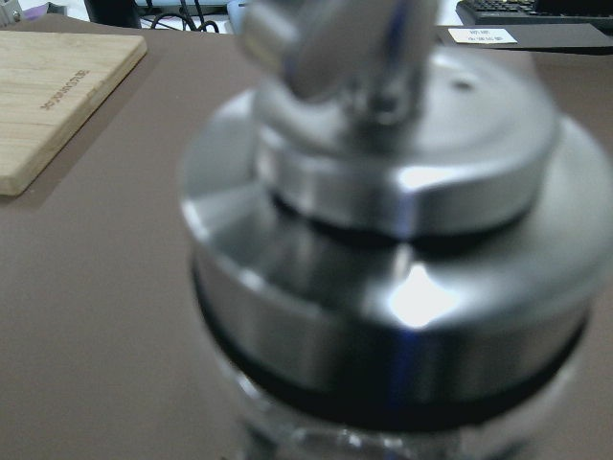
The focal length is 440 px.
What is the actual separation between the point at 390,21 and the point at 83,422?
213mm

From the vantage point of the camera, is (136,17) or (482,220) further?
(136,17)

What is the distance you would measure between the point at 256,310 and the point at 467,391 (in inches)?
3.77

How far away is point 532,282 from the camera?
204 mm

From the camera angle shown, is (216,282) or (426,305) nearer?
(426,305)

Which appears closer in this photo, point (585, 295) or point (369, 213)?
point (369, 213)

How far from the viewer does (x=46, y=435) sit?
0.19m

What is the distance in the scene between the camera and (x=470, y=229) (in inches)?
7.93

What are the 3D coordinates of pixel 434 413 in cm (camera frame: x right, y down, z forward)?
(5.2, 7.6, 18.3)

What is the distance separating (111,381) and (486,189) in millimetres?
194

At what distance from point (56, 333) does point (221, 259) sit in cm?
10.6

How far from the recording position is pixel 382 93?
199 millimetres

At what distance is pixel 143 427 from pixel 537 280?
0.19m

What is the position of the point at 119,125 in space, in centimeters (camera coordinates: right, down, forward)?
(-15.6, -8.6, 36.6)

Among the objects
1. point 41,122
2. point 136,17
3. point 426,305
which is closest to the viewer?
point 426,305

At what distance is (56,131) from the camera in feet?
1.09

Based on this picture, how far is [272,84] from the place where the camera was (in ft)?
0.83

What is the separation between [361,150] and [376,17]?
0.178ft

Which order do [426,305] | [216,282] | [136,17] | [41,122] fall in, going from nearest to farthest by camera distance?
[426,305] → [216,282] → [41,122] → [136,17]

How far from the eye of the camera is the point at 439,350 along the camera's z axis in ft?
0.57

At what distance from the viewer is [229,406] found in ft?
0.65

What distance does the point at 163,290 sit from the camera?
24.4 cm

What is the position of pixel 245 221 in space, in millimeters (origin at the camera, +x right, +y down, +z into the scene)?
(-28, -3, 202)
